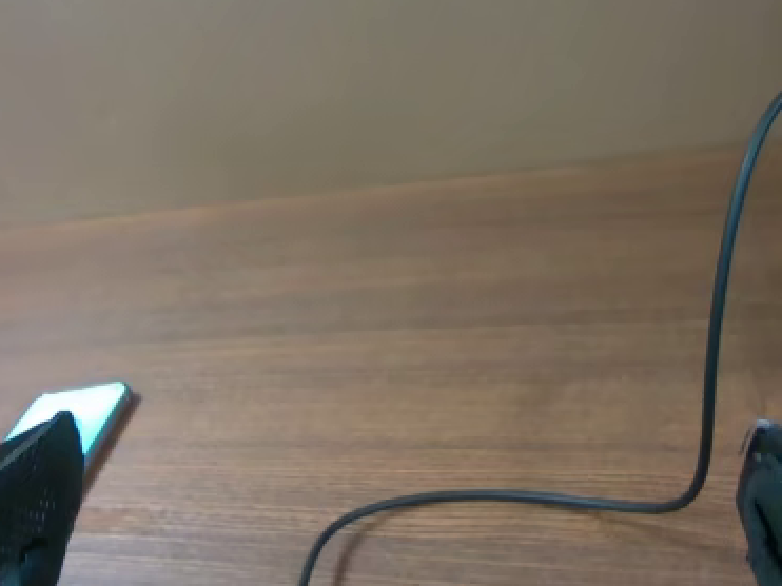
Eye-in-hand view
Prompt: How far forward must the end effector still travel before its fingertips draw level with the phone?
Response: 26.1 cm

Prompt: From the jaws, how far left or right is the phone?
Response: left 19.8 cm

